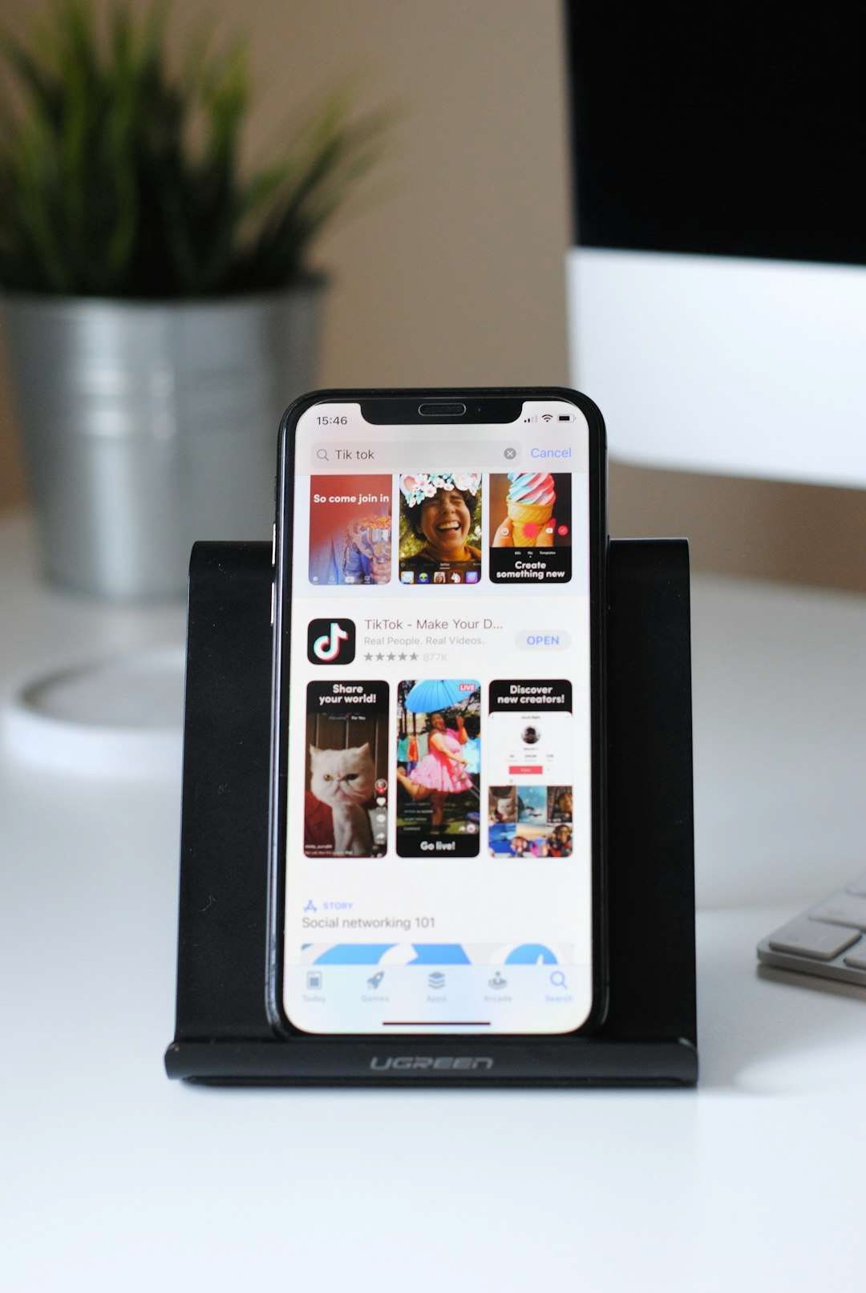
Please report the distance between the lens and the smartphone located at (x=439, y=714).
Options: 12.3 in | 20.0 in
20.0 in
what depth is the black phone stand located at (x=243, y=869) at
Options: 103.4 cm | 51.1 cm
51.1 cm
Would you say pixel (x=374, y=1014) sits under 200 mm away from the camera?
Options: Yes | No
No
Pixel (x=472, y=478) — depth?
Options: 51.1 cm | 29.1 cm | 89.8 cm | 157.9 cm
51.1 cm
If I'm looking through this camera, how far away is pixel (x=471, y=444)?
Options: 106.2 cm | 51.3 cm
51.3 cm
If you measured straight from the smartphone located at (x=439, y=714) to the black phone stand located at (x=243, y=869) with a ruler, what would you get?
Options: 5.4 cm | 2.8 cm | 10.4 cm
5.4 cm
